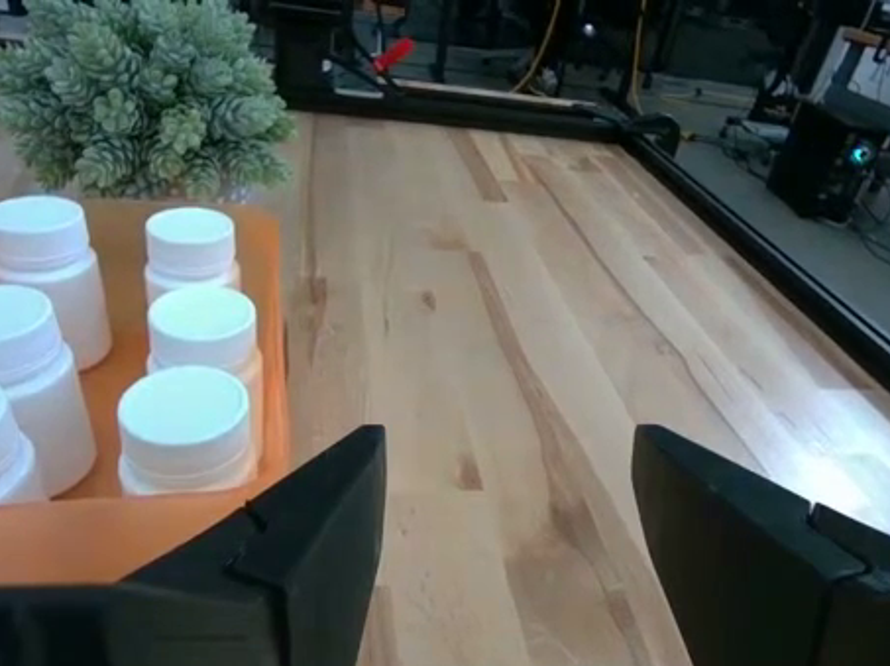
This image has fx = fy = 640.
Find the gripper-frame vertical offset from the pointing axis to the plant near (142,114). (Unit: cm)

Up: 5 centimeters

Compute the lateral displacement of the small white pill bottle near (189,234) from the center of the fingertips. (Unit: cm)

Left: 11 centimeters

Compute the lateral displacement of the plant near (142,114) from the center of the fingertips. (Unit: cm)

Left: 17 centimeters

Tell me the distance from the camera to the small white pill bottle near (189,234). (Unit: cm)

Approx. 24 centimeters

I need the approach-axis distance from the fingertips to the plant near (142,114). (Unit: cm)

Approx. 24 centimeters

